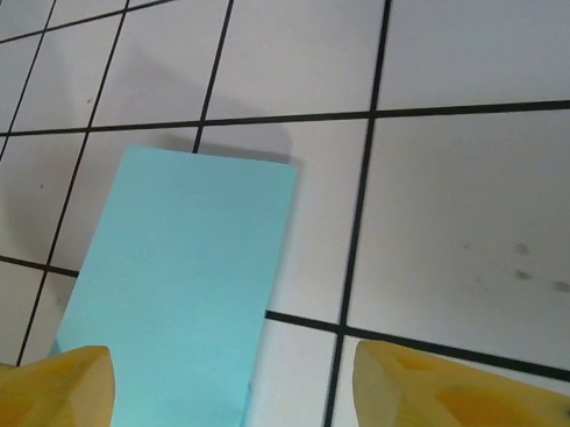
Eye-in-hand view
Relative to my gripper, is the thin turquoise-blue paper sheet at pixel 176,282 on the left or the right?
For the thin turquoise-blue paper sheet at pixel 176,282, it's left.
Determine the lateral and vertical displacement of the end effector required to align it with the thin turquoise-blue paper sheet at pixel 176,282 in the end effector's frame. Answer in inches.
The alignment correction needed for the thin turquoise-blue paper sheet at pixel 176,282 in gripper coordinates is 1.0 inches left and 2.6 inches down.
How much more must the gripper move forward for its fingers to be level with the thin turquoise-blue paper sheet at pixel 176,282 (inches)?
Around 4.7 inches forward.
